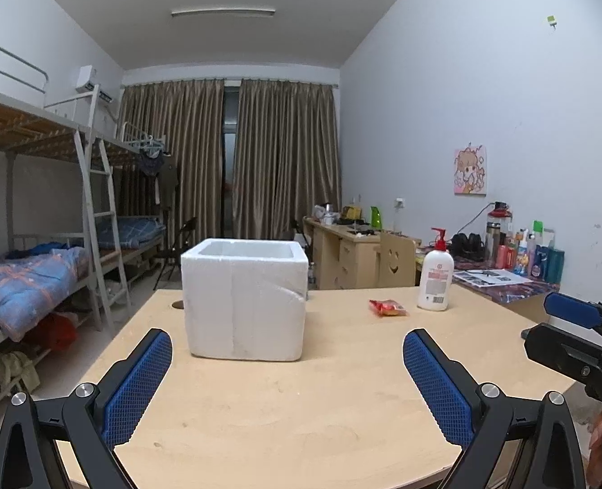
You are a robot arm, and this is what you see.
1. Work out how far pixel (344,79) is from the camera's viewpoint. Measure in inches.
It's roughly 136.6 inches from the lens.
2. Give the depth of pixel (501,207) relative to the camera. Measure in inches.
Depth: 45.3 inches.
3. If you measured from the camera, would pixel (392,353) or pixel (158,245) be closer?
Pixel (392,353), it seems.
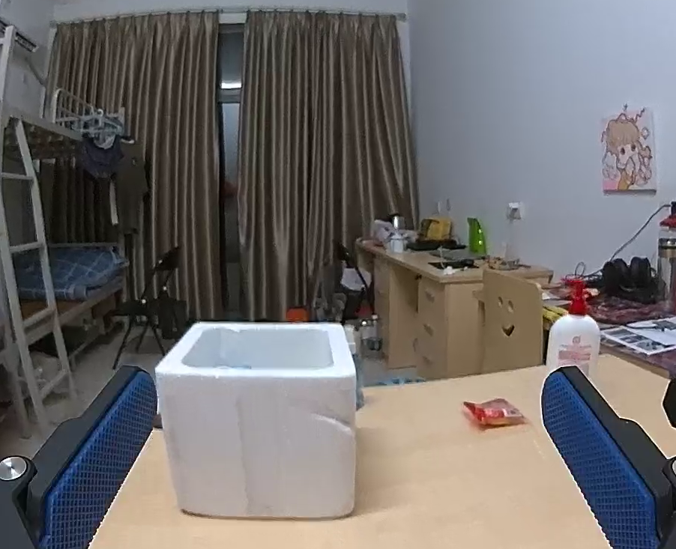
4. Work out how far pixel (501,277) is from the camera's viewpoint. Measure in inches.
It's roughly 51.9 inches from the lens.
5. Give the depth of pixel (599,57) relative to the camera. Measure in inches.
Depth: 58.2 inches.
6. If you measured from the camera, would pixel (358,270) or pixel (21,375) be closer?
Pixel (21,375), it seems.
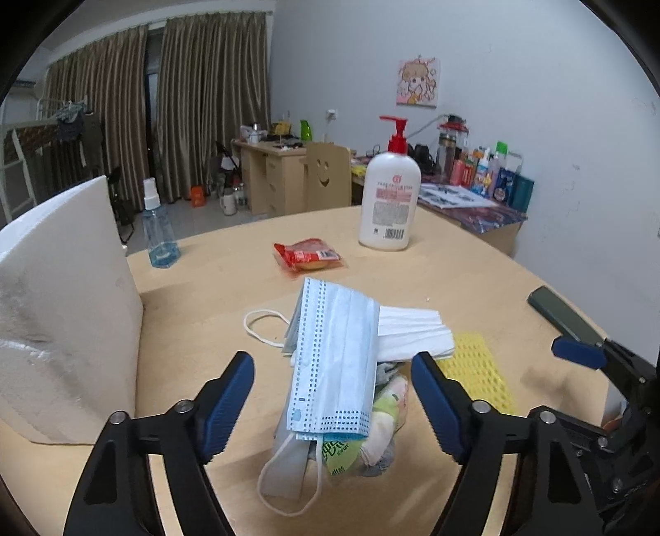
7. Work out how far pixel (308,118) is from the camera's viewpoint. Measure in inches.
It's roughly 78.5 inches from the lens.
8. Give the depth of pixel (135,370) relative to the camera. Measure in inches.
Depth: 6.6 inches.
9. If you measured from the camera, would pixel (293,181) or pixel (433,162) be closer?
Pixel (433,162), it seems.
